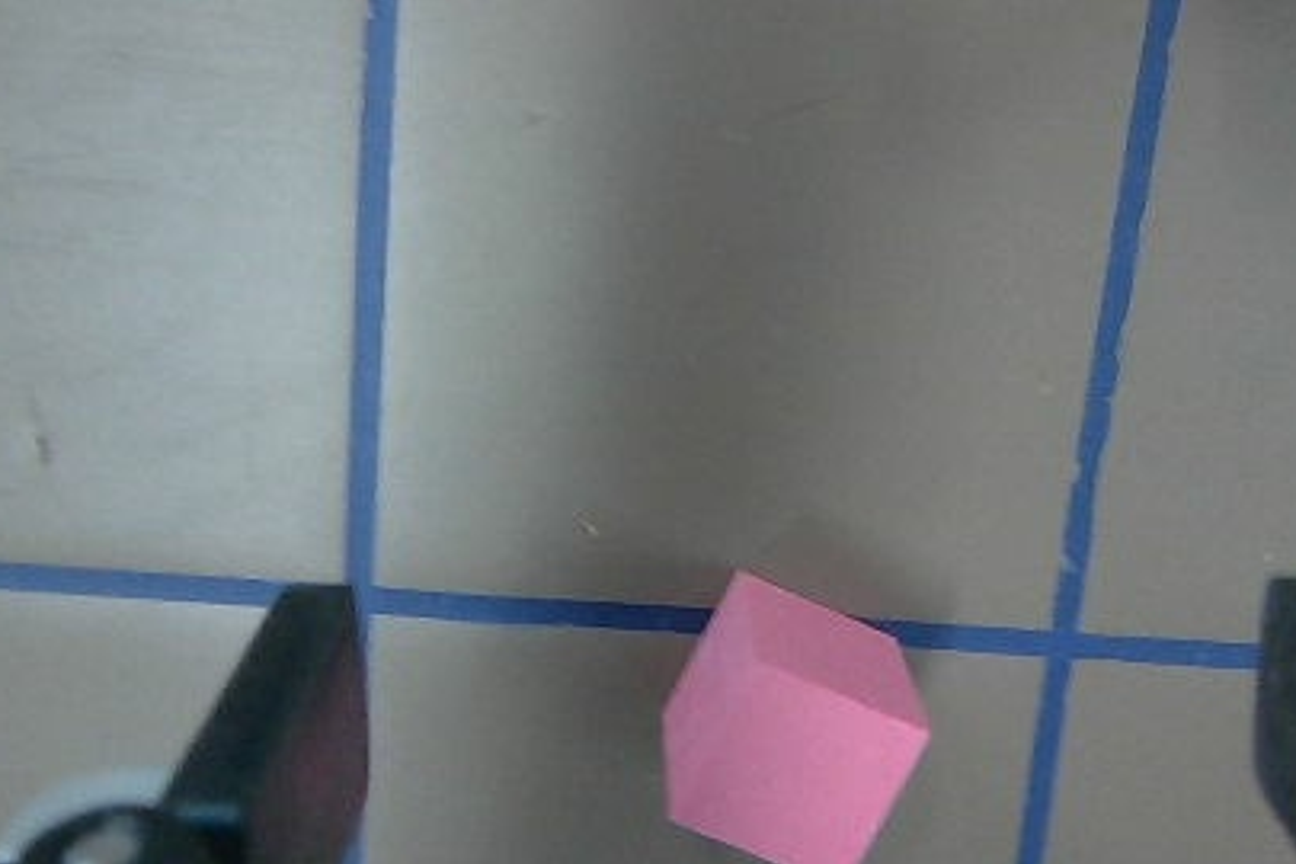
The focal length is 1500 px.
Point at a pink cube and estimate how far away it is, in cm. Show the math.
Location: (792, 724)
Opposite edges: (736, 845), (849, 619)
Size in the image = sqrt((849 - 736)^2 + (845 - 619)^2) = 253 px
True size ≈ 8.0 cm
Depth = focal length * true size / size in the image = 1500 * 8.0 / 253 = 47.4 cm
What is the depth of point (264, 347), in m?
0.471
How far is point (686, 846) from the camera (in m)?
0.518
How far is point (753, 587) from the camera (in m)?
0.486
